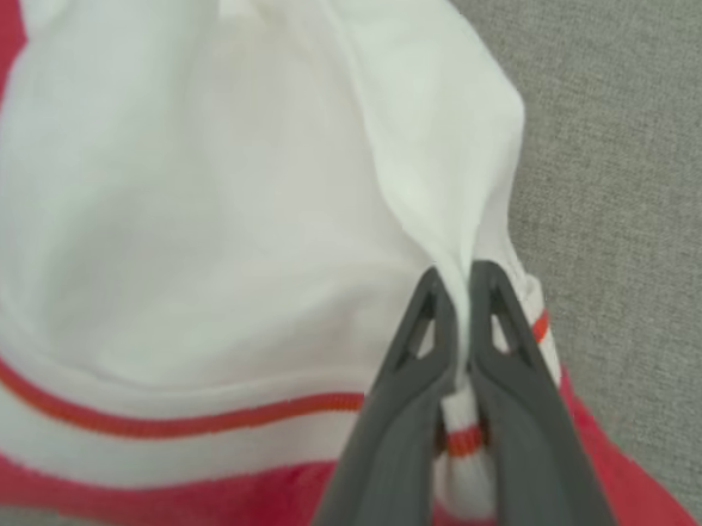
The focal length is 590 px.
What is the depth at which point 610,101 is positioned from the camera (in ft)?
0.583

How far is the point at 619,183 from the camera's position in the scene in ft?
0.550

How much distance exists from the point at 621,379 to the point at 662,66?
0.108m

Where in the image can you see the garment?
[179,199]

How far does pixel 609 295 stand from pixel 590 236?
0.70 inches

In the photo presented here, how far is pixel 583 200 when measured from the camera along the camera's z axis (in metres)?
0.166

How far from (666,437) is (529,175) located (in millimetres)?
80

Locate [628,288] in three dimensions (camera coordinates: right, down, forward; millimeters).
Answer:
(77, 7, 157)

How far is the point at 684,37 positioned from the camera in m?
0.188

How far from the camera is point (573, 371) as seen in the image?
15.0cm

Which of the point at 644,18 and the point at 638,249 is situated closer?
the point at 638,249

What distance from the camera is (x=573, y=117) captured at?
0.176 m

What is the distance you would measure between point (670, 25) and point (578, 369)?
13.0 cm

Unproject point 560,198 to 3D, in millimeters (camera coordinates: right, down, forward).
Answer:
(61, -19, 166)

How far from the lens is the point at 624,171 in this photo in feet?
0.554

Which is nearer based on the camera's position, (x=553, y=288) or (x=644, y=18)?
(x=553, y=288)

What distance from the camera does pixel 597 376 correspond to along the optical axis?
15.0 cm
